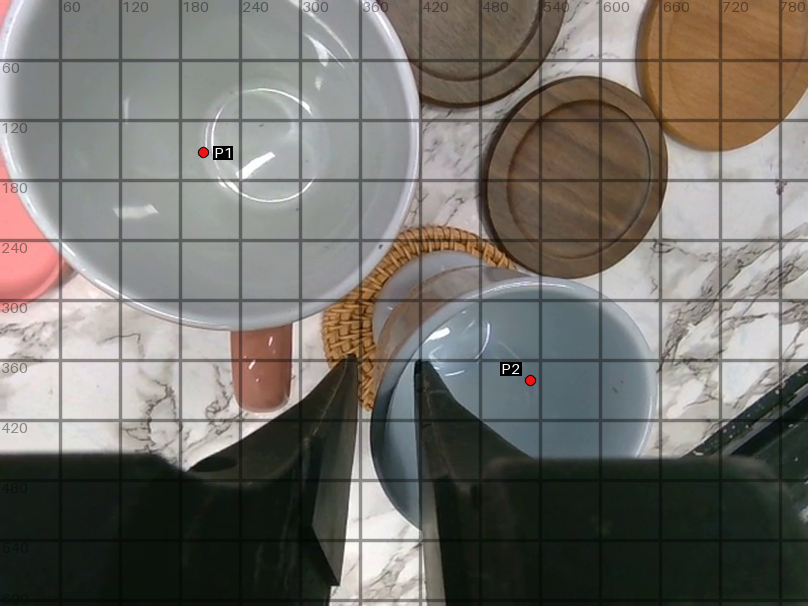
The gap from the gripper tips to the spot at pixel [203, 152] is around 4.2 inches.
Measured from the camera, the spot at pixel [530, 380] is 7.3 inches away.
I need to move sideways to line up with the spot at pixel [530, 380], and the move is 2.1 inches right.
